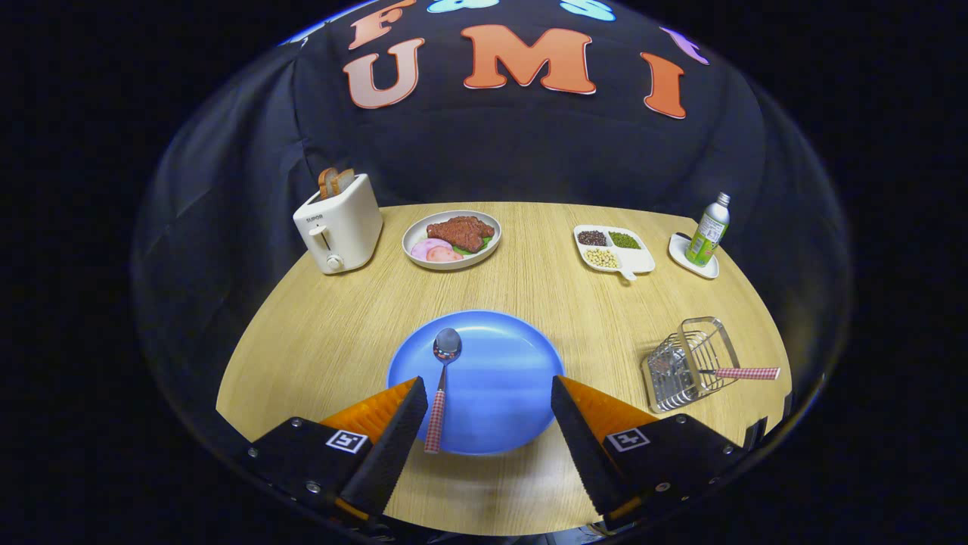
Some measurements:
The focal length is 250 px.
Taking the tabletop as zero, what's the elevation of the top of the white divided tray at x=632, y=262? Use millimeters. 26 millimetres
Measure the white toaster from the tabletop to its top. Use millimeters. 158 millimetres
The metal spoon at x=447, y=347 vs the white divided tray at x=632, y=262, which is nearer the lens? the metal spoon
